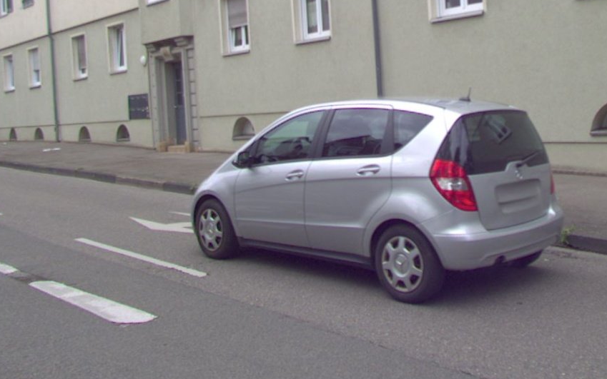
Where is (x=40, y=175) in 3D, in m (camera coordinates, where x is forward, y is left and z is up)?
(17.75, 6.22, 0.39)

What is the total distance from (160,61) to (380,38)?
870cm

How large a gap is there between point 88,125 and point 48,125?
3490 mm

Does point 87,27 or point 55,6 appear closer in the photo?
point 87,27

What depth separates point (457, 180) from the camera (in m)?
5.10

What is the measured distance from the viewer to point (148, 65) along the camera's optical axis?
20487 millimetres

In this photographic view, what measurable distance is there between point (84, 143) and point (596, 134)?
2115 cm

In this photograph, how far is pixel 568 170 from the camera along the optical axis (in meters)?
4.81

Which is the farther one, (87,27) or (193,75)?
(87,27)

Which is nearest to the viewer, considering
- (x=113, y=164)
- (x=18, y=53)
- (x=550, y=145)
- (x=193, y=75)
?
(x=550, y=145)

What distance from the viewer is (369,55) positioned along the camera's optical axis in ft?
44.2

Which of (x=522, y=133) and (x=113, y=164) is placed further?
(x=113, y=164)

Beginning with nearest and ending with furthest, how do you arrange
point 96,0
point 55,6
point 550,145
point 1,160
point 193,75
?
point 550,145 < point 193,75 < point 1,160 < point 96,0 < point 55,6

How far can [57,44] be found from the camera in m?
25.3

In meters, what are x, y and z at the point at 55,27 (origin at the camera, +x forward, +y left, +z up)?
(25.10, 8.52, 5.50)

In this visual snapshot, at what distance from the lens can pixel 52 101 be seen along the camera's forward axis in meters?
26.1

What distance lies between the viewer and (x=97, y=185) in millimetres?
14701

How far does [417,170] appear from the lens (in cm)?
536

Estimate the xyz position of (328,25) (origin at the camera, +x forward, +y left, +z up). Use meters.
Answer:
(14.44, -0.51, 3.29)

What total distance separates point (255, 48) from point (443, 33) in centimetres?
555

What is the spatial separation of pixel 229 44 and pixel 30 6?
12644 mm

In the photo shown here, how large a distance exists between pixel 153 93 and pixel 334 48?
25.9 feet

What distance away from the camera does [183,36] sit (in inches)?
724
